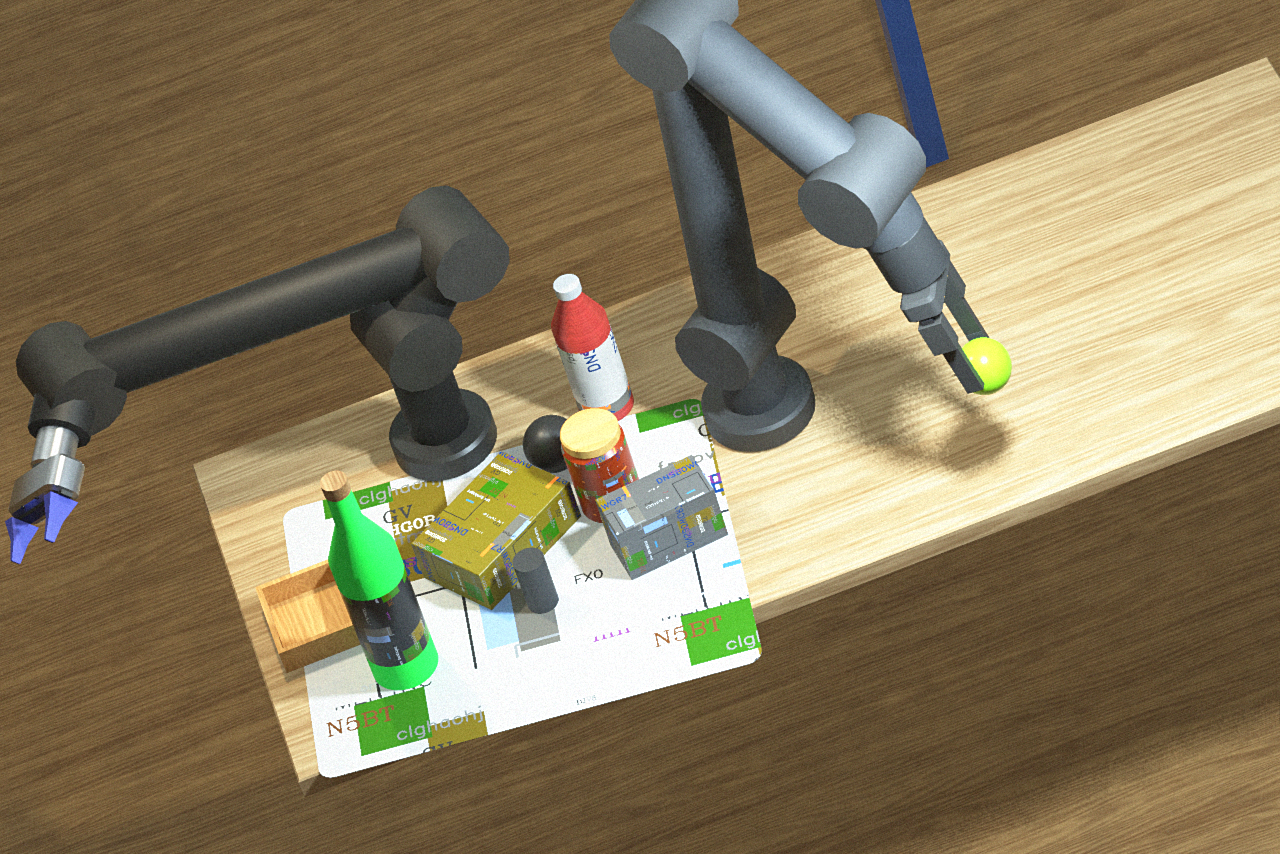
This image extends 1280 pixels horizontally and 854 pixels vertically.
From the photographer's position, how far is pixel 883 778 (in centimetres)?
620.6

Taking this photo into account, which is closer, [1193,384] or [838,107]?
[1193,384]

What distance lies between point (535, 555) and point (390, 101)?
1938 millimetres

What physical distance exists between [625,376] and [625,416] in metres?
0.049

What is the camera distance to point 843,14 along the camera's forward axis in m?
7.235

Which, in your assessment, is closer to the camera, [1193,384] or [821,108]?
[821,108]

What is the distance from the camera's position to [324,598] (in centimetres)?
563.6

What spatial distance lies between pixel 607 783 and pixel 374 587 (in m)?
0.980

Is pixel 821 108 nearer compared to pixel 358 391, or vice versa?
pixel 821 108

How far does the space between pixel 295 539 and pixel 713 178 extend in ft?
2.332

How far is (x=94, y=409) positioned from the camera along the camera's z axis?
5.619 meters

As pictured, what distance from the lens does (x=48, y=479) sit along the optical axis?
5530mm

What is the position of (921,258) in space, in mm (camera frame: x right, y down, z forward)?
(298, -178, 5265)

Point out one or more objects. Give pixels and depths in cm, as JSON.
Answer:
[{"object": "tray", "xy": [307, 616], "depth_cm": 562.2}, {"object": "bottle", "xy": [377, 592], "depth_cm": 540.3}]

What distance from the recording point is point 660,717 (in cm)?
636.2

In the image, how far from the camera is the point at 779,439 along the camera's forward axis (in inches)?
221.76

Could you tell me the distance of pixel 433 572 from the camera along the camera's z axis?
559.9 centimetres

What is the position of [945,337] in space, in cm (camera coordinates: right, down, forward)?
(32.5, -9.5, 530.3)
